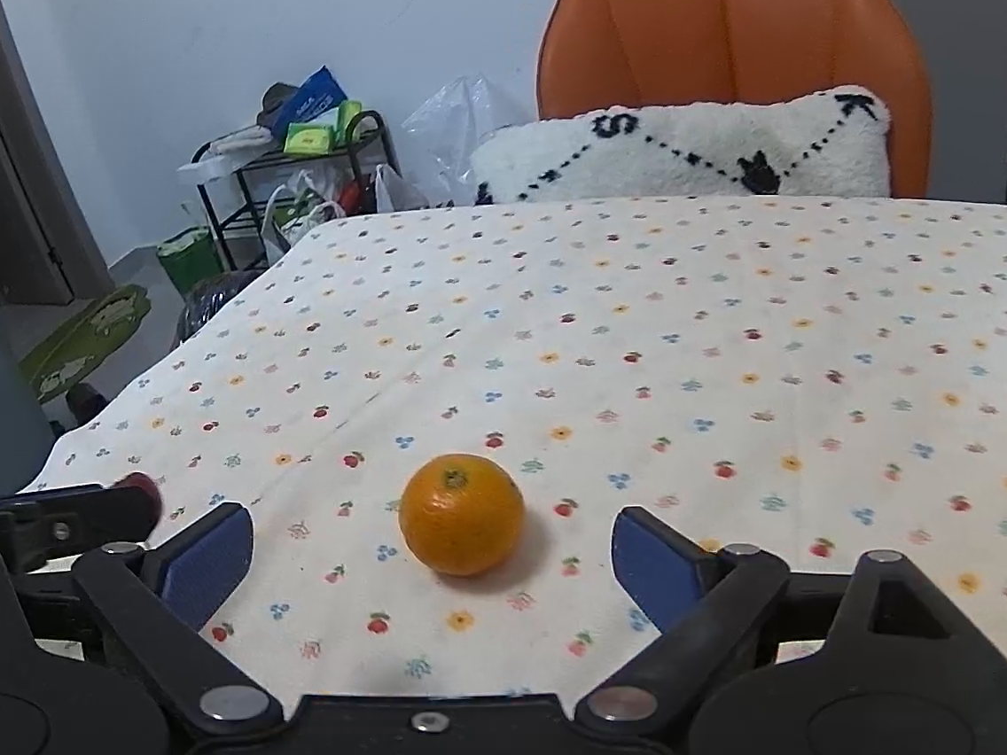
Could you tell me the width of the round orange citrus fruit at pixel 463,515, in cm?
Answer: About 3.9 centimeters.
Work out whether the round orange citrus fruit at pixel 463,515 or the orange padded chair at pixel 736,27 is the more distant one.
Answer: The orange padded chair.
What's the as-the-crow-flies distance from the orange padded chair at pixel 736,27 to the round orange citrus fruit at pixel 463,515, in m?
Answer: About 0.755 meters.
